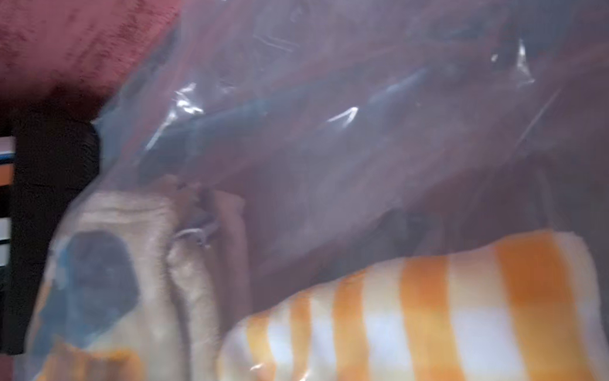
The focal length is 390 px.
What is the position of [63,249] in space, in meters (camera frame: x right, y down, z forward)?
(-0.168, 0.040, 0.282)

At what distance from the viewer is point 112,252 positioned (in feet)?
0.865

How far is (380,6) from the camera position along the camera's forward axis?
0.796 feet

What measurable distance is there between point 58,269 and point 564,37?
32.8 centimetres

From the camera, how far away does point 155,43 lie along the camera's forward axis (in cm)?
43.8

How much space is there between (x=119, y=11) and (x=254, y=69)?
0.212 m

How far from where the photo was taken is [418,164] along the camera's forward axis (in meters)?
0.213

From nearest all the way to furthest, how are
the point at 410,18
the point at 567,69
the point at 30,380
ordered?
1. the point at 567,69
2. the point at 410,18
3. the point at 30,380

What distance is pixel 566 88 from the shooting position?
0.170 metres

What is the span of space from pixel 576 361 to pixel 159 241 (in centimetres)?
22.3

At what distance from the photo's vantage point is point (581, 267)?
0.120m

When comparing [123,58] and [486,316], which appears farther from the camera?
[123,58]

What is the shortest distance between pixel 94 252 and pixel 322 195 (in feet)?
0.519

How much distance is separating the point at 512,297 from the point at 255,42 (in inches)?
10.39

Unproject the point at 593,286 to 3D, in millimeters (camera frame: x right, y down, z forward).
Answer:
(92, 28, 119)

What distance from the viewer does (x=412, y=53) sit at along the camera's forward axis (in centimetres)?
22.3

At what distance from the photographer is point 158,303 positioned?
24.1 centimetres

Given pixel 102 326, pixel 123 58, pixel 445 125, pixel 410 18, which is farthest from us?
pixel 123 58

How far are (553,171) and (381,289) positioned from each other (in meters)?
0.091

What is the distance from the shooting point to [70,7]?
423 mm

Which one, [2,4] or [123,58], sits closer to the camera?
[2,4]

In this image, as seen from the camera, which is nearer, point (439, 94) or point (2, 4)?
point (439, 94)

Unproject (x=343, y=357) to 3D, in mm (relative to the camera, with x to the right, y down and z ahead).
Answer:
(17, 67, 165)
